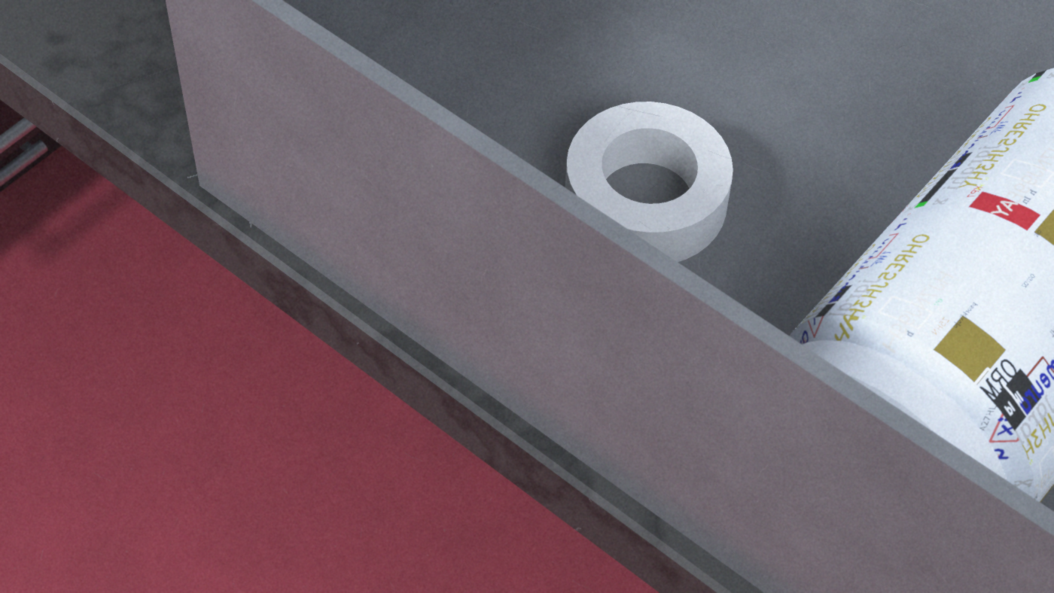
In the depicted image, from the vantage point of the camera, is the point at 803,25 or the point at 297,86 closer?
the point at 297,86

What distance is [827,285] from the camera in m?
0.666

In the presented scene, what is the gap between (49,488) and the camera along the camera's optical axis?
1574 mm

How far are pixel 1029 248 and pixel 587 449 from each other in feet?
0.482

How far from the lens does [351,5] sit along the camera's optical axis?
0.691 meters

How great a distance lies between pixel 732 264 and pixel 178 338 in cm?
104.8

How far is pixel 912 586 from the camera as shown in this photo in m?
0.544

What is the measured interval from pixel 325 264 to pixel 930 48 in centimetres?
23.5

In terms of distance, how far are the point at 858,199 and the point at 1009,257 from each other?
12.3 cm

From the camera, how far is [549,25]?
2.392 feet

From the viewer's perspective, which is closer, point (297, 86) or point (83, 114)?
point (297, 86)

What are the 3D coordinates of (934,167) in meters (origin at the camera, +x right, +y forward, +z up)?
(0.141, 0.696, 0.045)

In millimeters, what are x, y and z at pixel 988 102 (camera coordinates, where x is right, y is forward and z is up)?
(163, 713, 69)

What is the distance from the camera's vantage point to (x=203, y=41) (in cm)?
61.3

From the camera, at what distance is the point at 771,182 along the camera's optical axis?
0.690 meters

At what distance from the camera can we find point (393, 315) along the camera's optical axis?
0.652 m

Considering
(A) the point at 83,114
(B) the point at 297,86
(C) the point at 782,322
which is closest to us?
(B) the point at 297,86

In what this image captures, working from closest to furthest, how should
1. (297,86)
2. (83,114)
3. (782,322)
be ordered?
1. (297,86)
2. (782,322)
3. (83,114)

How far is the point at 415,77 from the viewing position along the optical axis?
0.714m

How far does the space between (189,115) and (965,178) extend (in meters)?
0.248

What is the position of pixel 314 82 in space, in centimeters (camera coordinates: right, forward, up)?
(-6.2, 58.3, 6.2)

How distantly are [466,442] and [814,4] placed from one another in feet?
0.700
